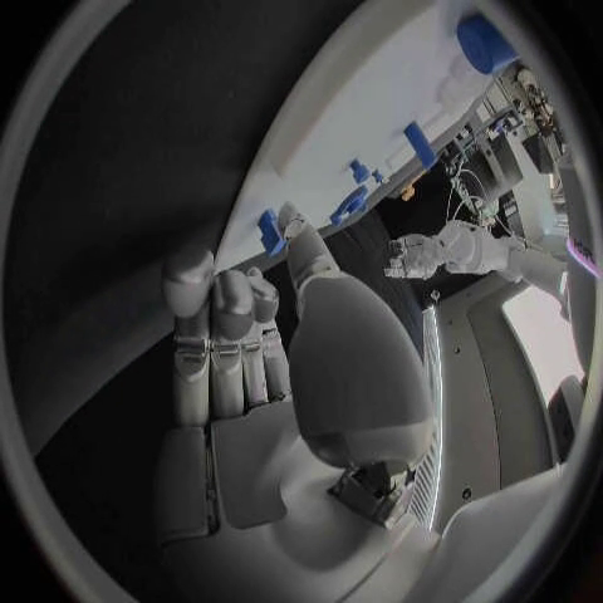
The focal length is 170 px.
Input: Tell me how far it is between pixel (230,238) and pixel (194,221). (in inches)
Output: About 1.6 in.
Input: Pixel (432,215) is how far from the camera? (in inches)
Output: About 76.1 in.
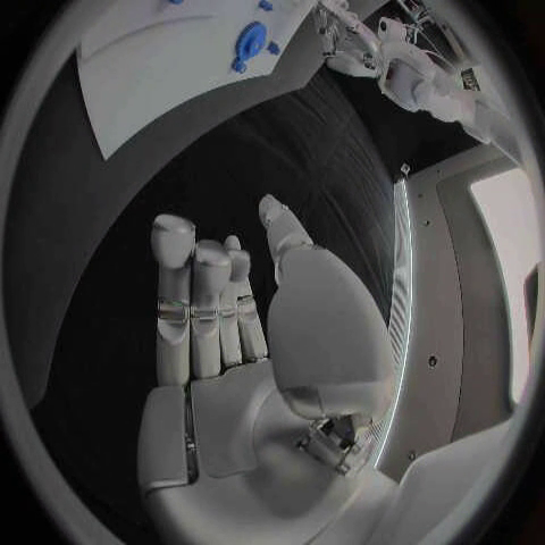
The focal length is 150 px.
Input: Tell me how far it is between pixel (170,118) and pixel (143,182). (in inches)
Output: About 4.4 in.
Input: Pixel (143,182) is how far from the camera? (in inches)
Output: About 8.4 in.
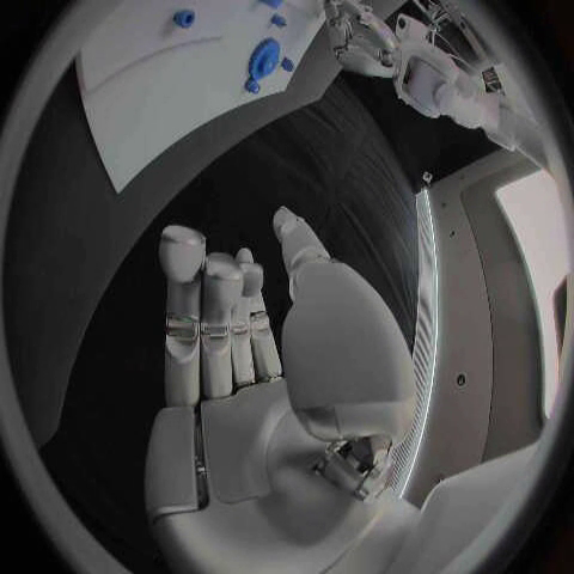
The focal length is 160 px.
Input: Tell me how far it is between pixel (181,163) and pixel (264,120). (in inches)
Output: About 10.6 in.
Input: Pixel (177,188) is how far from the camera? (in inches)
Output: About 9.8 in.
